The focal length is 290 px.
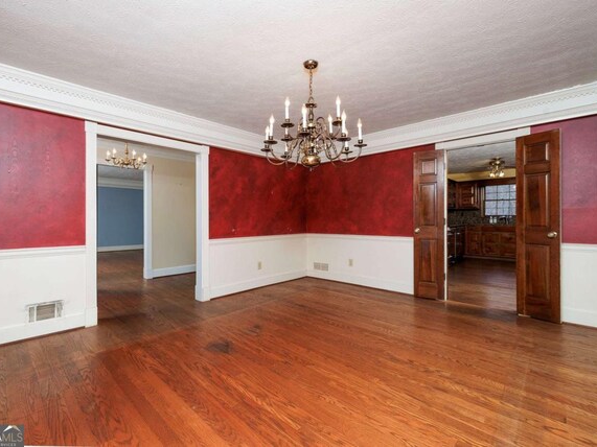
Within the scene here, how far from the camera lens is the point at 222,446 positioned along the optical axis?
159cm

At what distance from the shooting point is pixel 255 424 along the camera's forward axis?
177 centimetres

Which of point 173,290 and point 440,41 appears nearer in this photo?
point 440,41

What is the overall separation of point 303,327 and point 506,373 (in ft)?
6.10

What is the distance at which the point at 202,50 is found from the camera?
2.48 m

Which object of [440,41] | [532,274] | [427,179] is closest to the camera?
[440,41]

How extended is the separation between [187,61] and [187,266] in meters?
4.99

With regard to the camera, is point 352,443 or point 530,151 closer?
point 352,443

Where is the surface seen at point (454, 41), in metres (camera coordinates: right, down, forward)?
(1.26, -1.48, 2.41)

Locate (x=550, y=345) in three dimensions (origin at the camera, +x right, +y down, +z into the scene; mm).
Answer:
(2434, 1180, 2903)

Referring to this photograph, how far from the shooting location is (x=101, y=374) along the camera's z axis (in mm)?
2280

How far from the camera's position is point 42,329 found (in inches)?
118

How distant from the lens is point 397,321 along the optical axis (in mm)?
3552

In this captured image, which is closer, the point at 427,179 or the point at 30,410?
the point at 30,410

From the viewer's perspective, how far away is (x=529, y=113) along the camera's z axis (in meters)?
3.65

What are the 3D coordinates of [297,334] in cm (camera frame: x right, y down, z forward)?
(-2, 118, 312)

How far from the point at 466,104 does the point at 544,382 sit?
3.11 meters

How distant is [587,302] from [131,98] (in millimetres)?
5803

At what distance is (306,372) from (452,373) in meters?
1.15

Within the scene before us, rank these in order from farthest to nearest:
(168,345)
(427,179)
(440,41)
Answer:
1. (427,179)
2. (168,345)
3. (440,41)

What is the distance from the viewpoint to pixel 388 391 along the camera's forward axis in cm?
213

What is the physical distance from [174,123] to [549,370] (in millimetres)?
4760

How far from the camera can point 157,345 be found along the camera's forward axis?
2830mm
